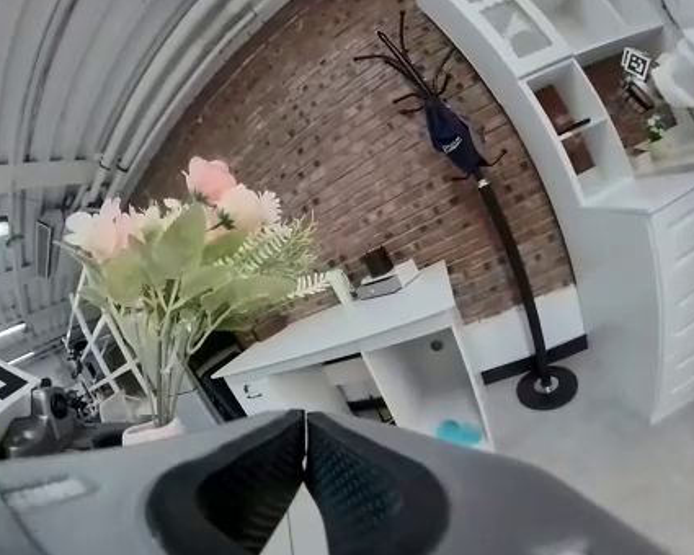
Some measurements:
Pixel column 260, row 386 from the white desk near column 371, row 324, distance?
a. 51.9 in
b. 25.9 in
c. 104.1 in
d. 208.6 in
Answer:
b
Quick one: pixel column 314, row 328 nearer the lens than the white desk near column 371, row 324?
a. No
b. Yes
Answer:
a
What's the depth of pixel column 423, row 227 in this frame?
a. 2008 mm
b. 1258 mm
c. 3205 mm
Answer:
b
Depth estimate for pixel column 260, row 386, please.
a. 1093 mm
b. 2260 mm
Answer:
a
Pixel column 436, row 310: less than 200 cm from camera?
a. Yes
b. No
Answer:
a
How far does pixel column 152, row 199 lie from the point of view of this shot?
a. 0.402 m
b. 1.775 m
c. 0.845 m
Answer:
b
